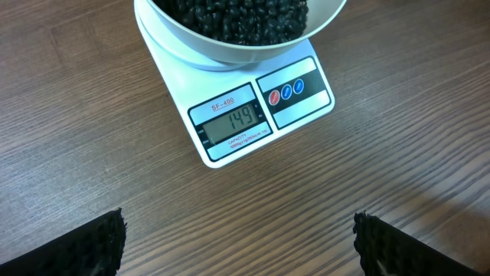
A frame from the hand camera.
How wide do my fingers need to spread to hold the display @ (239, 119)?
Answer:
2.0cm wide.
Longest visible extent of the display @ (239, 119)?
Answer:
5.1cm end to end.
Next, the distance between the display @ (239, 119) and the scale @ (246, 103).
Answer:
I'd say 1.7cm.
distance from camera to the scale @ (246, 103)?
Answer:
Depth: 24.2cm.
